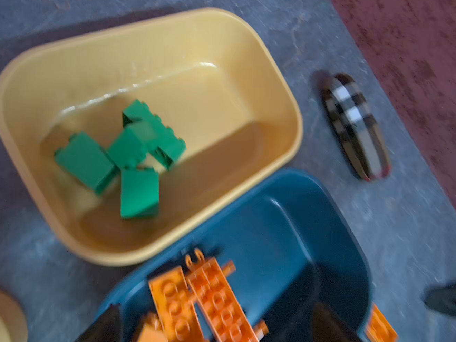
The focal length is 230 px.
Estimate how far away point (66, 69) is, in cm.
19.0
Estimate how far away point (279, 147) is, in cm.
25.8
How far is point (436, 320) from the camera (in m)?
0.349
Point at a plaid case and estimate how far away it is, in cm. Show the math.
Location: (354, 125)
Endpoints: (332, 75), (377, 179)
Size in the image = √((377 - 332)² + (179 - 75)²) = 113 px
True size ≈ 15.4 cm
Depth = focal length · true size / size in the image = 230 · 15.4 / 113 = 31.3 cm
